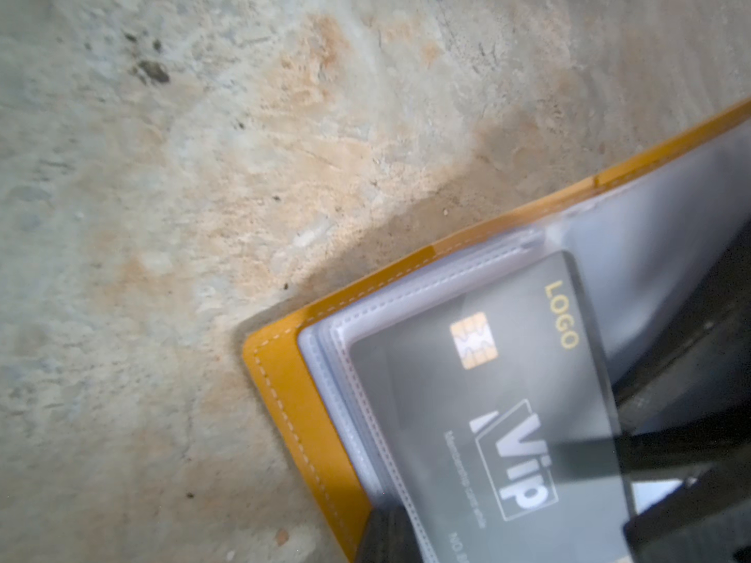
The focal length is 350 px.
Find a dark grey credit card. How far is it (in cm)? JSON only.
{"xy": [484, 382], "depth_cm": 8.2}
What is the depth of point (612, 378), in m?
0.087
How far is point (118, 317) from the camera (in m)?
0.076
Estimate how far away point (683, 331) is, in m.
0.082
